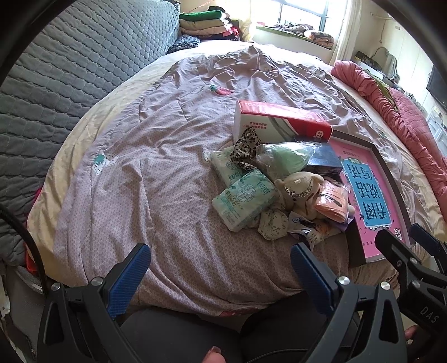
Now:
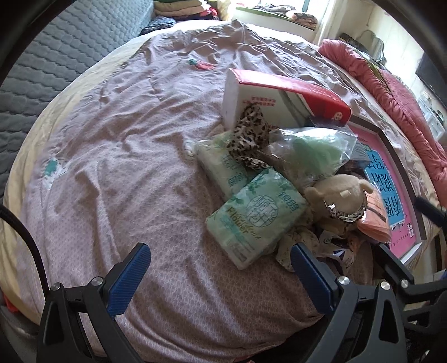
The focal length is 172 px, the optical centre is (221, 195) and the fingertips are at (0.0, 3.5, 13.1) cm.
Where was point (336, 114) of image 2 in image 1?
[317, 133]
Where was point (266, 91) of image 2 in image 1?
[260, 118]
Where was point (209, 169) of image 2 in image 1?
[218, 169]
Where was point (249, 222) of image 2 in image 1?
[237, 199]
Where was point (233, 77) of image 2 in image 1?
[238, 107]
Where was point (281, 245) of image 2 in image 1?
[261, 220]
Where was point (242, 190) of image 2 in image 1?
[236, 182]
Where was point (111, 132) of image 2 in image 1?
[150, 140]
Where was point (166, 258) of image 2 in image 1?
[183, 220]
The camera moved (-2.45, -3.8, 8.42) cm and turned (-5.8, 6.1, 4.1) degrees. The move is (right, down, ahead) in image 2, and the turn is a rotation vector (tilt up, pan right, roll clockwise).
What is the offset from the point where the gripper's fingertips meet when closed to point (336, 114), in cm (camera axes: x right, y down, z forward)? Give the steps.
Same point in image 1: (317, 133)
Lens distortion: too large to triangulate
Depth ≈ 18.3 cm
Right of the camera ≈ 16.2 cm
Down from the camera ≈ -11.4 cm
From the fingertips = (right, down, depth) − fingertips = (16.2, -11.4, 18.3) − (0.0, 3.5, 13.1) = (16.2, -14.9, 5.2) cm
Would closing now pinch that exact spot? no
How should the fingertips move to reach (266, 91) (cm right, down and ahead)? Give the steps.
Same point in image 1: (260, 118)
Lens distortion: too large to triangulate
Depth ≈ 16.1 cm
Right of the camera ≈ 5.0 cm
Down from the camera ≈ -11.6 cm
From the fingertips = (right, down, depth) − fingertips = (5.0, -11.6, 16.1) − (0.0, 3.5, 13.1) = (5.0, -15.1, 3.0) cm
Would closing now pinch that exact spot? no
